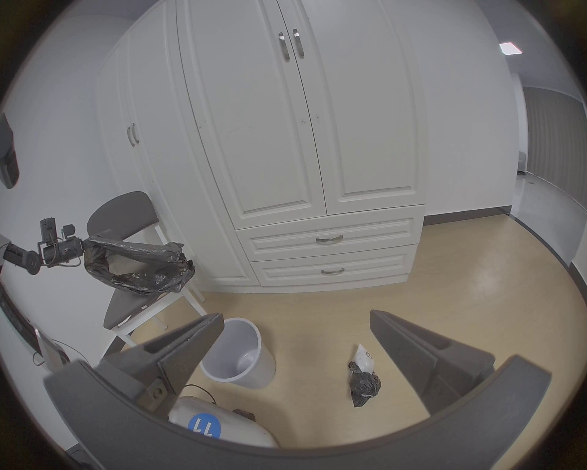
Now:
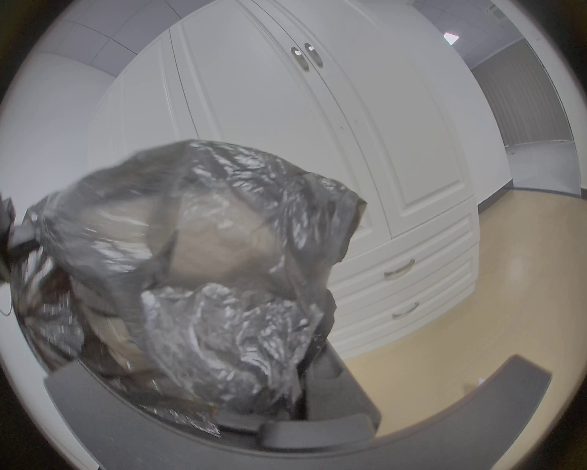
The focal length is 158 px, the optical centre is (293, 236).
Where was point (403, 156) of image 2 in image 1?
[355, 153]
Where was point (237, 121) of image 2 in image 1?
[222, 100]
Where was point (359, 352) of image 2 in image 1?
[294, 290]
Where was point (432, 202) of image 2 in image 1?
[372, 197]
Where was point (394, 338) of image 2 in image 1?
[322, 289]
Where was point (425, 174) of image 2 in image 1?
[373, 173]
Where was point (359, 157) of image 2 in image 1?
[313, 147]
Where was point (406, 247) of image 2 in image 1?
[337, 225]
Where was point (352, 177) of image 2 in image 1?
[302, 162]
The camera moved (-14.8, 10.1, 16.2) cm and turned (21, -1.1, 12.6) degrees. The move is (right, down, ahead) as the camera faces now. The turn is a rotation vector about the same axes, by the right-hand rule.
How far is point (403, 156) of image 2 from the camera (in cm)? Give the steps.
In image 1: (355, 153)
Lens distortion: too large to triangulate
Depth ≈ 36.4 cm
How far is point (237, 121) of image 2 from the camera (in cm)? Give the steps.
In image 1: (222, 100)
Lens distortion: too large to triangulate
Depth ≈ 37.0 cm
